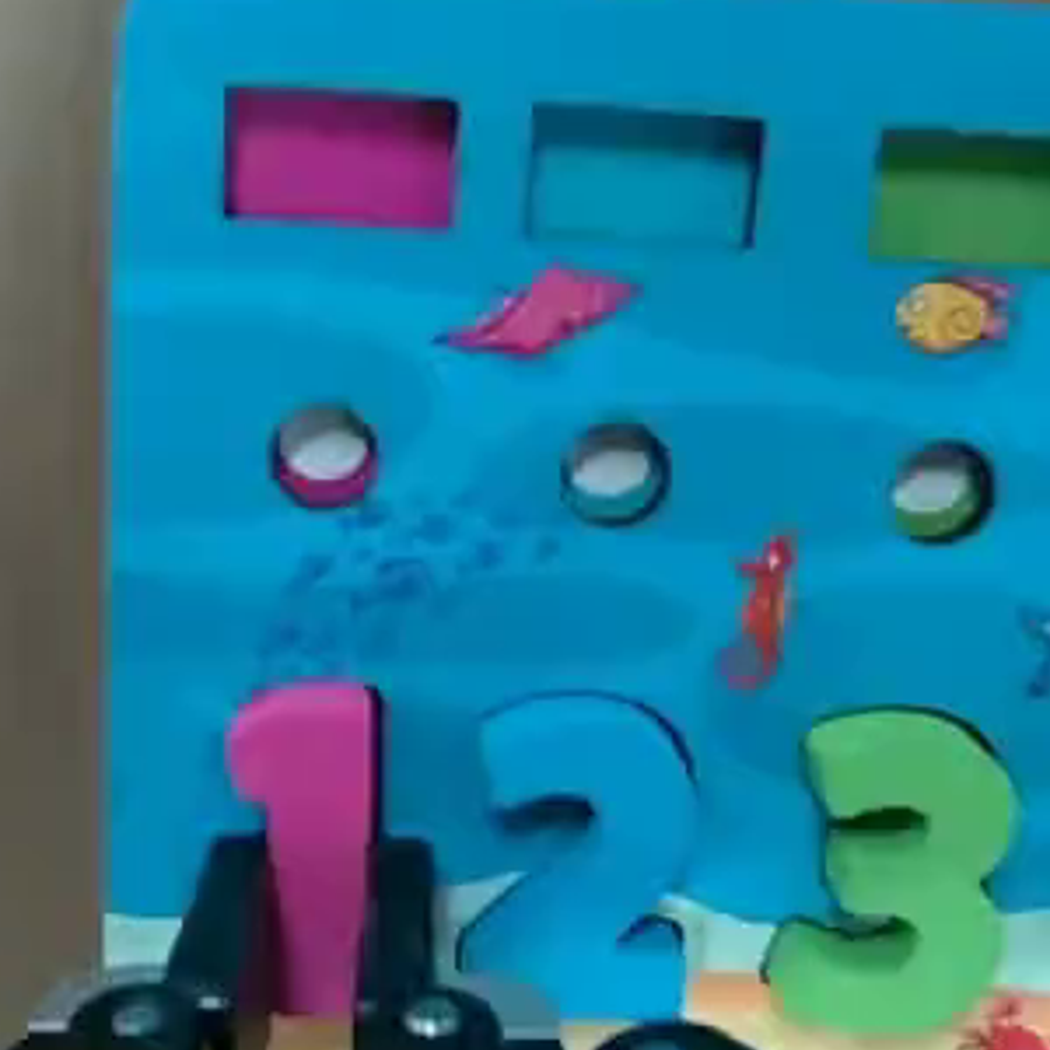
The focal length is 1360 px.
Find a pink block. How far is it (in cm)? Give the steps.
Location: (302, 740)
Edge pixels: (302, 684), (302, 1013)
Size in pixels = 1013 − 684 = 329 px
Physical size ≈ 3.8 cm
Depth = focal length × physical size / size in pixels = 1360 × 3.8 / 329 = 15.7 cm
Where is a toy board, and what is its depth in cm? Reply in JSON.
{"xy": [848, 484], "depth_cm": 15.0}
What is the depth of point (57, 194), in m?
0.15
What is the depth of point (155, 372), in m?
0.15
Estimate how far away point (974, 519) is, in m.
0.15
